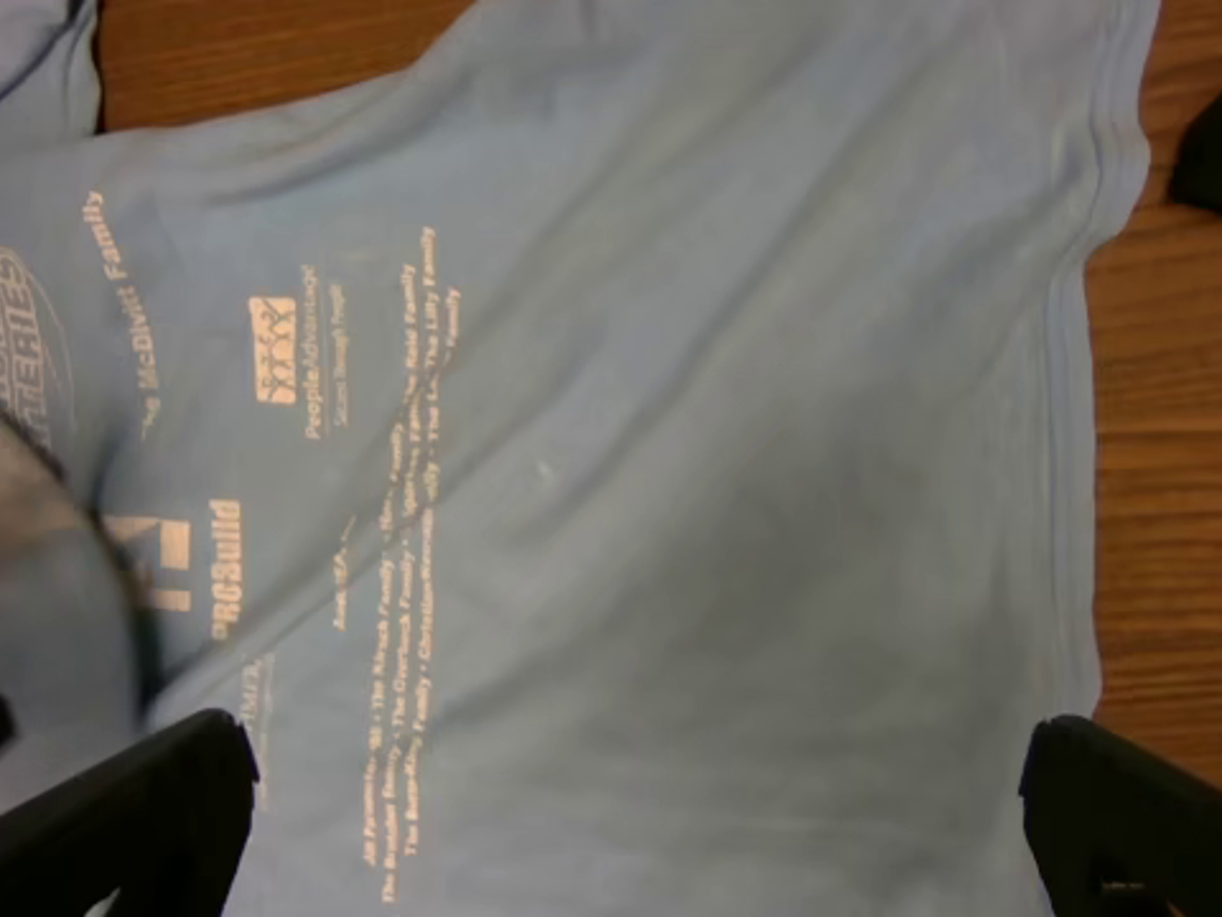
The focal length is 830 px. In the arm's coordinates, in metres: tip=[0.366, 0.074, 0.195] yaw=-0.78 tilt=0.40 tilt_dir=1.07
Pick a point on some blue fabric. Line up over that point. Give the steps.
Blue fabric: pixel (533, 360)
Where the gripper would land: (706, 526)
Error right in the picture: about -0.063 m
Error up in the picture: about 0.060 m
Picture right, in the arm's axes = (cos(yaw), sin(yaw)) = (cos(-0.78), sin(-0.78)) = (0.711, -0.703)
Picture up, in the arm's axes = (-sin(yaw), cos(yaw)) = (0.703, 0.711)
Move = error right * picture right + error up * picture up = -0.063 * (0.711, -0.703) + 0.060 * (0.703, 0.711) = (-0.003, 0.087) m
Goal = tip + move = (0.366, 0.074) + (-0.003, 0.087) = (0.363, 0.161) m
Length of the move = sqrt((-0.003)^2 + 0.087^2) = 0.087 m
Lined up before the move (within 0.02 m)? 0.087 >= 0.02, so no
